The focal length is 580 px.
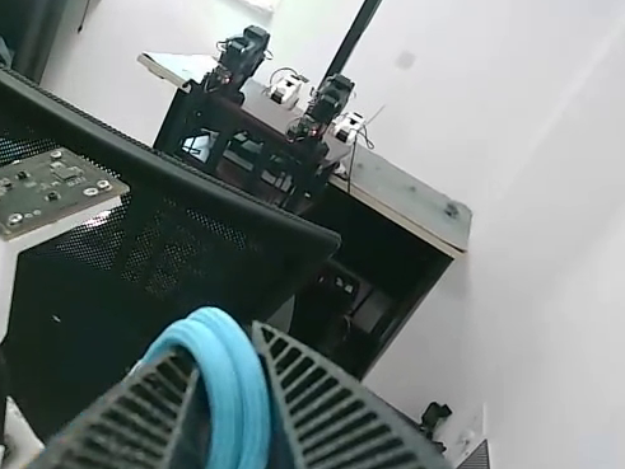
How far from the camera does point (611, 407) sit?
3.956 ft

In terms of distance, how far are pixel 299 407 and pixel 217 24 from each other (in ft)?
7.335

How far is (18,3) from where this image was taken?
77.74 inches

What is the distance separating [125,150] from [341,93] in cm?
98.3

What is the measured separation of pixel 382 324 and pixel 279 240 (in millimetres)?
1352

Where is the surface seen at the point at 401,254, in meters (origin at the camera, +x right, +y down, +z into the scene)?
(0.269, 0.062, 1.763)

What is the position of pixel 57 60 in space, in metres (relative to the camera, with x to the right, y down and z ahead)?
(-1.039, -0.712, 2.304)

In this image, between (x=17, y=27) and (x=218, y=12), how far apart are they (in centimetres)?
72.3

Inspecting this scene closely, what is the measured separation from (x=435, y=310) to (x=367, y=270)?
42.5 centimetres

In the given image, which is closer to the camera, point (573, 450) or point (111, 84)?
point (573, 450)

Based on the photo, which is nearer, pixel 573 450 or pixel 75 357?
pixel 75 357

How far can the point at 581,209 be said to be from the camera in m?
1.728

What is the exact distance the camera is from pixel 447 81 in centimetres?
203.4

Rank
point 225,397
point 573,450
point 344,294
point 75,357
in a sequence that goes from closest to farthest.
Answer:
point 225,397 < point 75,357 < point 573,450 < point 344,294

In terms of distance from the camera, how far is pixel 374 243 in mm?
1764

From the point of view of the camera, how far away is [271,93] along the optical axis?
169.7 centimetres

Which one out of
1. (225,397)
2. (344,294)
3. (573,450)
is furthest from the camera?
(344,294)

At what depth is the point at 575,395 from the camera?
1.347 m

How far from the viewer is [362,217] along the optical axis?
173.8cm

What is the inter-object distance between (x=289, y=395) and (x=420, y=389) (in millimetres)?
2158

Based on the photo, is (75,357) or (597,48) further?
(597,48)

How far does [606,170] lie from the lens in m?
1.696

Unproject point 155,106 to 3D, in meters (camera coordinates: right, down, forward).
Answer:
(-0.637, -0.523, 2.313)
